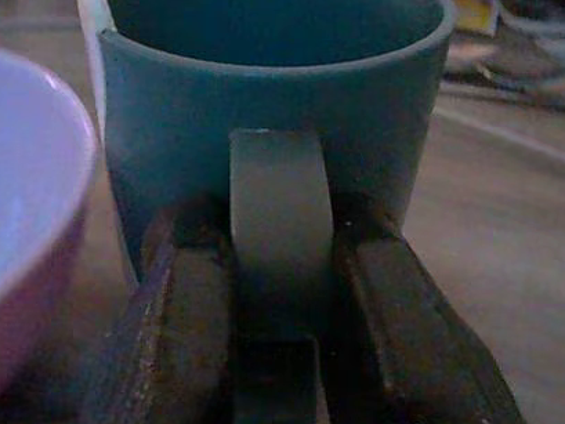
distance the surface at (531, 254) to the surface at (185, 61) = 169 mm
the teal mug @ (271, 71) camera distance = 84 mm
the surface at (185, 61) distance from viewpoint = 86 mm
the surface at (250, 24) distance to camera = 158 mm
